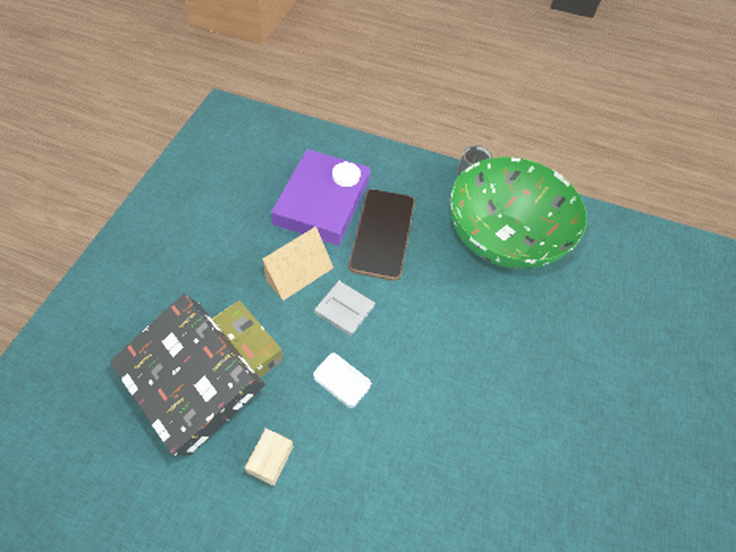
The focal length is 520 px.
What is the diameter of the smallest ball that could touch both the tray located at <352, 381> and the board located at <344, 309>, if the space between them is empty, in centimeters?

3.7

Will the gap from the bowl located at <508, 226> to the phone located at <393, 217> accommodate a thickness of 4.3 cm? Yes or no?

Yes.

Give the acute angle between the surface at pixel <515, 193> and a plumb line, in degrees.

45

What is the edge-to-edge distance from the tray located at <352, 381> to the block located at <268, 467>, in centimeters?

8.1

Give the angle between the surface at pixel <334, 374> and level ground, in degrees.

1

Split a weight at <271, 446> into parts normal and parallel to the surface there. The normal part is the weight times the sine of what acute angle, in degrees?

90

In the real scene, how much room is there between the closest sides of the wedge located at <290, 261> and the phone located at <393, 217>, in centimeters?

2.2

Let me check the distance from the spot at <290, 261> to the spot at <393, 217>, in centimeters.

18.7

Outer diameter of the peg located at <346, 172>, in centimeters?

4.3

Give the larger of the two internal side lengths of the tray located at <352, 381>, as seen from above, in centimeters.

6.1

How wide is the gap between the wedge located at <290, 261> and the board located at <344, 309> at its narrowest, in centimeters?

2.6

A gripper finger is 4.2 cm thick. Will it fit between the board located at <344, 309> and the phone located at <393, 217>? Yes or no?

No.

